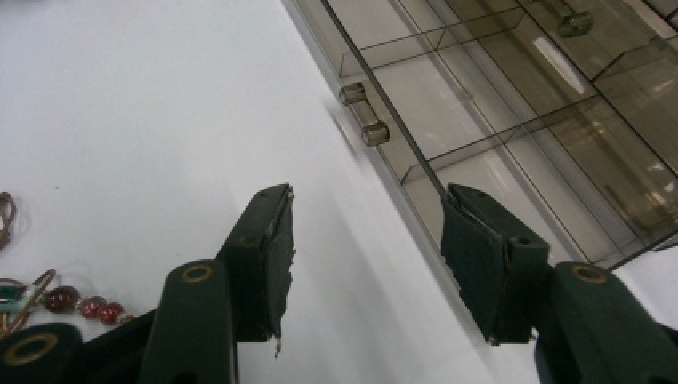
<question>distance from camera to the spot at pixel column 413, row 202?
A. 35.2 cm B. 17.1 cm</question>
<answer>B. 17.1 cm</answer>
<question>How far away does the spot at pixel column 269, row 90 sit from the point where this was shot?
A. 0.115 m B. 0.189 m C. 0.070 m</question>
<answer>B. 0.189 m</answer>
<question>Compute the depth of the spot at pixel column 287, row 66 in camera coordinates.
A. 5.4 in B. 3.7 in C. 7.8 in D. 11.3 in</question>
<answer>C. 7.8 in</answer>
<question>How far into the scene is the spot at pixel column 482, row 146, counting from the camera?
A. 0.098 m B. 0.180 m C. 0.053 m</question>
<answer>B. 0.180 m</answer>
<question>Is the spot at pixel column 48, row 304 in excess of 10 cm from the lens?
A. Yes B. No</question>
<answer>A. Yes</answer>
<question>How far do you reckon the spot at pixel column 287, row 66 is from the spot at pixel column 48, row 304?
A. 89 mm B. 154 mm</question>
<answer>B. 154 mm</answer>
